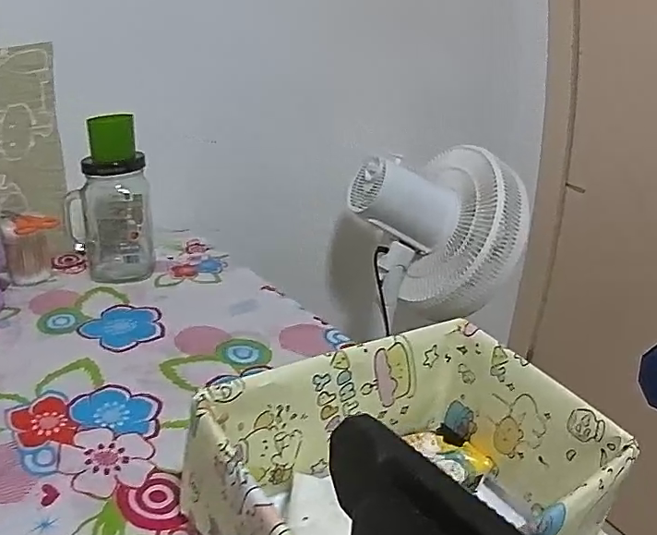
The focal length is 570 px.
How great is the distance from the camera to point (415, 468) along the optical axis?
0.083 metres

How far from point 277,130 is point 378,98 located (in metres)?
0.218

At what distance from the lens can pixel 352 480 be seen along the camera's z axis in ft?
0.311

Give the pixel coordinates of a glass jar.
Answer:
[118,219]

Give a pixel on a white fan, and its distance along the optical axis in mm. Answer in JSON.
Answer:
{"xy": [438, 232], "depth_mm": 869}

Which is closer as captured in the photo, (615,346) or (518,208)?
(518,208)

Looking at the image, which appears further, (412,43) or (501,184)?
(412,43)

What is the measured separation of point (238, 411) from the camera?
11.30 inches

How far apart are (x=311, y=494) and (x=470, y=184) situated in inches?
26.50

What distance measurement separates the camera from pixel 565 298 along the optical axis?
4.256 feet

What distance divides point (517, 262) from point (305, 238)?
35.5 cm

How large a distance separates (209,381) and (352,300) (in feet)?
2.131

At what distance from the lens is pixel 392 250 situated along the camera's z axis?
2.882 ft

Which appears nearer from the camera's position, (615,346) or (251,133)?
(251,133)

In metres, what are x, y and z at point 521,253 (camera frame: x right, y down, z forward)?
(0.289, -0.027, 0.814)

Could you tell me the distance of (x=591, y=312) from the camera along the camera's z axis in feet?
4.068

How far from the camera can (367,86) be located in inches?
37.21

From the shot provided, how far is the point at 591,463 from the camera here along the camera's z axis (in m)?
0.286

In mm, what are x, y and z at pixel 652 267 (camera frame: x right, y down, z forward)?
(707, -27, 1083)
